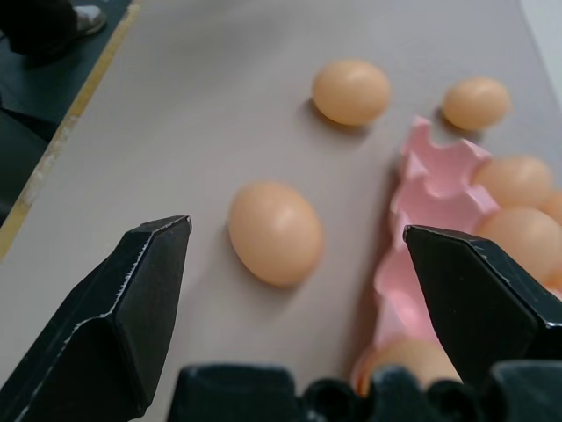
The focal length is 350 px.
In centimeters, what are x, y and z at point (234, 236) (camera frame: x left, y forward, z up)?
(1.7, 14.5, -1.1)

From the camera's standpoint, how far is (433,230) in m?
0.09

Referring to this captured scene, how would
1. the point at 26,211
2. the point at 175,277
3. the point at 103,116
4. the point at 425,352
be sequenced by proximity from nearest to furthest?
the point at 175,277, the point at 425,352, the point at 26,211, the point at 103,116

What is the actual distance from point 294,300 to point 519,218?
0.12 m

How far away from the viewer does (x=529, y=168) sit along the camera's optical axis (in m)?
0.20

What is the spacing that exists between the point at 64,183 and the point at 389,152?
18.6cm

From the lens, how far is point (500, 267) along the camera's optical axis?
66 mm

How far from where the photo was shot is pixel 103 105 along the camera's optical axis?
183 millimetres

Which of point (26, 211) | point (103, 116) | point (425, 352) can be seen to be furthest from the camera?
point (103, 116)

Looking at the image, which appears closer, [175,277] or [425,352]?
[175,277]

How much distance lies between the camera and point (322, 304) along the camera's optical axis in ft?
0.52

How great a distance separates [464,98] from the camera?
0.790 ft

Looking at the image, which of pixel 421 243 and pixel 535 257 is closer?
pixel 421 243

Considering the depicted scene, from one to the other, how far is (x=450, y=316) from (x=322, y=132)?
6.17 inches

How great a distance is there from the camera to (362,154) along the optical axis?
218mm

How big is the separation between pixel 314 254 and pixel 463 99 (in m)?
0.18

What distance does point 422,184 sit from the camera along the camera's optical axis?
0.19 m

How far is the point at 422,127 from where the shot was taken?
212 mm

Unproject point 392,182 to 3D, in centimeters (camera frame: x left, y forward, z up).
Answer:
(-7.2, 21.5, 1.7)

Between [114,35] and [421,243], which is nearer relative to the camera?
[421,243]

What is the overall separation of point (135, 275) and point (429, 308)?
73mm

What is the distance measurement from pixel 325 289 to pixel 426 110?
173 millimetres

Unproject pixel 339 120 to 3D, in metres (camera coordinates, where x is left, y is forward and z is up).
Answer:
(-0.038, 0.211, 0.055)
